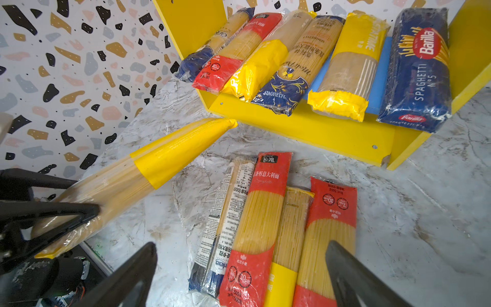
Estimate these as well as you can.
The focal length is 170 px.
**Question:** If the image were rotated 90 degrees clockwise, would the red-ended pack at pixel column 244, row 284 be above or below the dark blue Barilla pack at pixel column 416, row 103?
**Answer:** above

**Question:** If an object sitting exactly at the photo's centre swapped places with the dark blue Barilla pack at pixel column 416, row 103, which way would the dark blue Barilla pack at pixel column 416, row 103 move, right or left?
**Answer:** left

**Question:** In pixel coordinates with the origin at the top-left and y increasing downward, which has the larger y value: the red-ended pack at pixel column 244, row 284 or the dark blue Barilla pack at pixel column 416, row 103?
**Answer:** the red-ended pack

